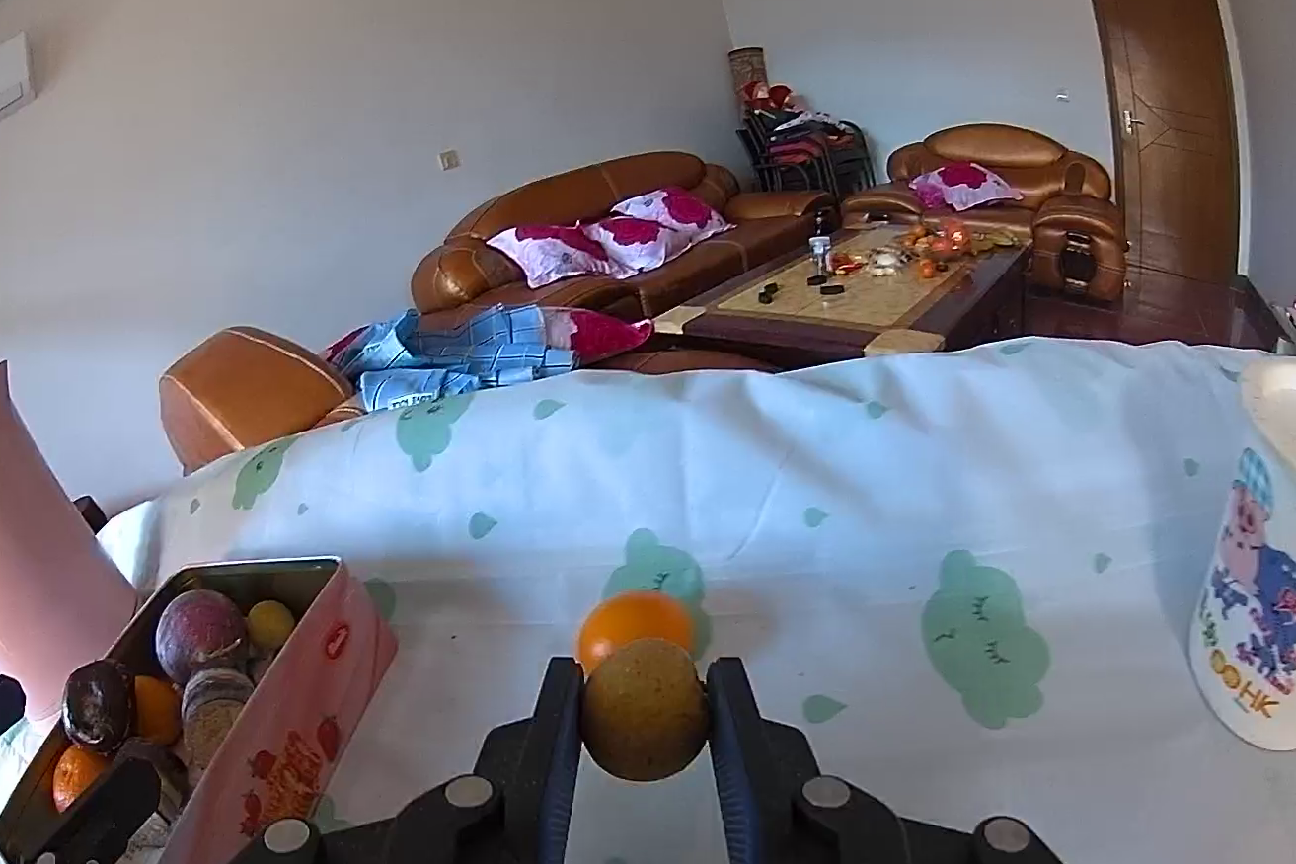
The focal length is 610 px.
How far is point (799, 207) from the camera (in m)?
2.905
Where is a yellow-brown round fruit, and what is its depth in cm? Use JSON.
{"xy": [646, 710], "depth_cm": 10.5}
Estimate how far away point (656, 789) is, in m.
0.172
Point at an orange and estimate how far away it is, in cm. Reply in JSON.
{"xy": [630, 616], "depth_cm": 19.7}
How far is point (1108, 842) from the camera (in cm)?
11.1
